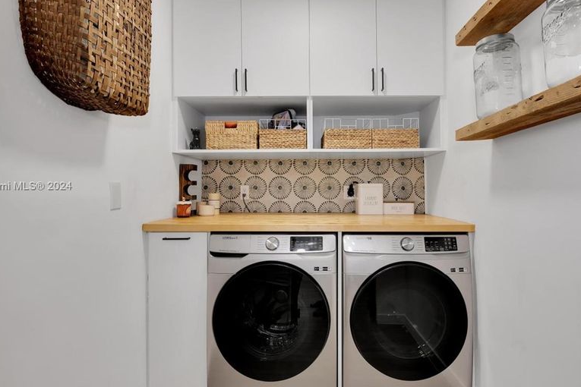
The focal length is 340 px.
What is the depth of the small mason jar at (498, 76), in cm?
132.7
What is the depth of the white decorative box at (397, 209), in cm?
244.3
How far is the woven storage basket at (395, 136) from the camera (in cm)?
225.2
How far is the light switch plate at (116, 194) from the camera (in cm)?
153.9
